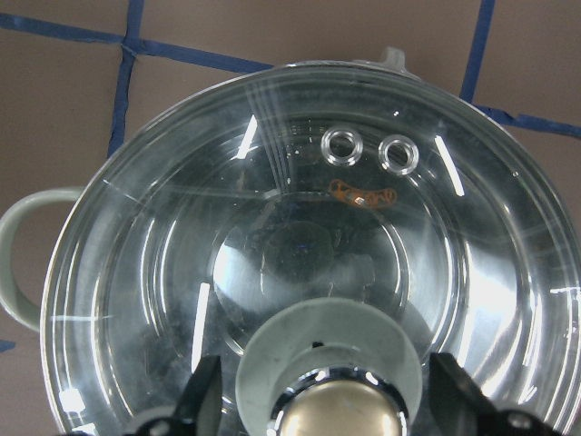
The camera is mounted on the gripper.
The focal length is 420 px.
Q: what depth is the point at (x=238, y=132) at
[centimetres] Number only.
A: 19.3
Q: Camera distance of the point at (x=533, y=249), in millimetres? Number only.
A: 197
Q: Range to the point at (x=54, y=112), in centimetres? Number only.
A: 30.1
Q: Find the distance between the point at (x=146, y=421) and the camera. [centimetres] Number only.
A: 10.6
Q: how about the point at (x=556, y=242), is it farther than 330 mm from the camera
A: No
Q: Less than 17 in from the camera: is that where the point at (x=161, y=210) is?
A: Yes
